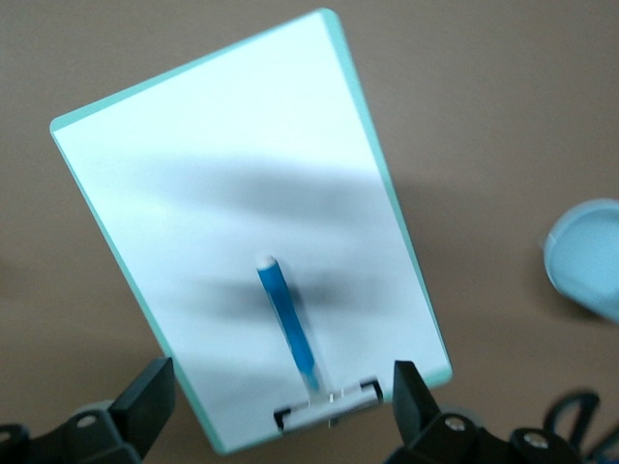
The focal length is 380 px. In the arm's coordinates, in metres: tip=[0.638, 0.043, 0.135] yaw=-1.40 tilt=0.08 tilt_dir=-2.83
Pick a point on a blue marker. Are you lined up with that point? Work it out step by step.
Blue marker: pixel (269, 271)
Spot straight below the gripper: (294, 275)
Gap right in the picture ≈ -0.019 m
Gap up in the picture ≈ 0.007 m
Picture right, in the arm's axes = (cos(yaw), sin(yaw)) = (cos(-1.40), sin(-1.40)) = (0.170, -0.985)
Picture up, in the arm's axes = (-sin(yaw), cos(yaw)) = (0.985, 0.170)
Move = gap right * picture right + gap up * picture up = -0.019 * (0.170, -0.985) + 0.007 * (0.985, 0.170) = (0.004, 0.020) m
New position = tip + move = (0.638, 0.043) + (0.004, 0.020) = (0.642, 0.063) m
Length of the move = sqrt(0.004^2 + 0.020^2) = 0.02040 m
Lined up (within 0.02 m)? 0.02040 >= 0.02, so no
